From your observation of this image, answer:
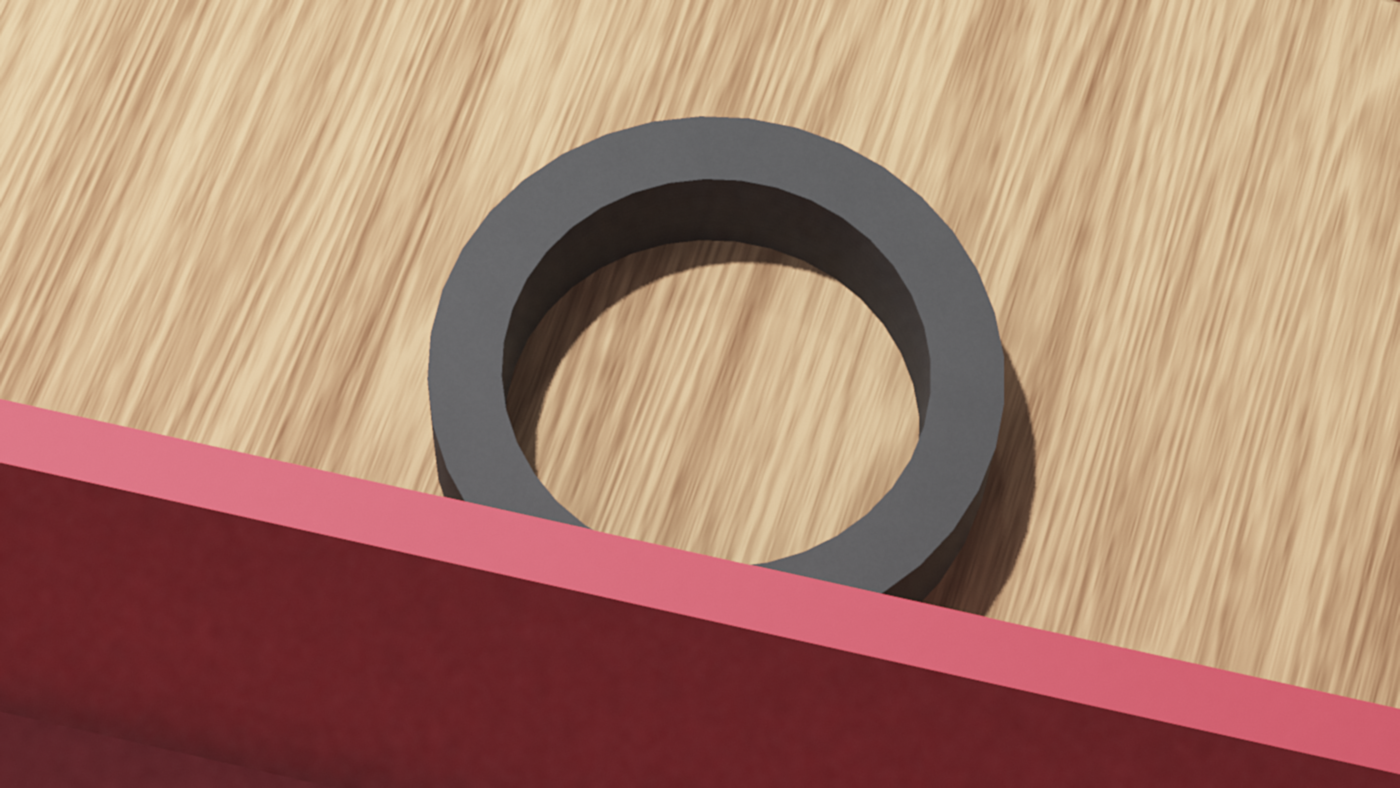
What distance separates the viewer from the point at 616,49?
66.3 centimetres

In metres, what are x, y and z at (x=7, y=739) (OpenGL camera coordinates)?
(-0.120, -0.060, -0.596)

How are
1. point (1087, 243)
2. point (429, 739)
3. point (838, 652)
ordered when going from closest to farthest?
point (838, 652) < point (429, 739) < point (1087, 243)

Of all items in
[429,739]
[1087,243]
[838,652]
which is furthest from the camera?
[1087,243]

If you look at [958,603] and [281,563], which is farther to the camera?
[958,603]

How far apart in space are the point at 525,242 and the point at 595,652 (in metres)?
0.130

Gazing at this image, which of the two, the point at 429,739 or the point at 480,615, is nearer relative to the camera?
the point at 480,615

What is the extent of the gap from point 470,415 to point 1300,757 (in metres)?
0.180

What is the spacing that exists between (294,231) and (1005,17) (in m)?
0.144

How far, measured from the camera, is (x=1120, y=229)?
0.649 meters

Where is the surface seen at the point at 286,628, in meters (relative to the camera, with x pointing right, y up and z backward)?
(-0.063, -0.036, -0.527)

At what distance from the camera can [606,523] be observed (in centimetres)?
62.1

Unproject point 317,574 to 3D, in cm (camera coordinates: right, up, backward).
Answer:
(-5.6, -2.6, -50.3)

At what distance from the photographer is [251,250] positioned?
0.642 m

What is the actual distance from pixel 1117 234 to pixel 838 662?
18.5cm

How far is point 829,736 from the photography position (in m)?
0.515

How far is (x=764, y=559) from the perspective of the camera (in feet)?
2.030

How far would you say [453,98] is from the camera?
65.7 centimetres

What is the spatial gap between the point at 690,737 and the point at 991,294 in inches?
5.70

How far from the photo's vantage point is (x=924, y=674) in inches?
19.06

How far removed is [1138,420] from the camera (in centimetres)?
63.2

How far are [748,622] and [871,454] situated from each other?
0.484ft

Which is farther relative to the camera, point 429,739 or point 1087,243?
point 1087,243
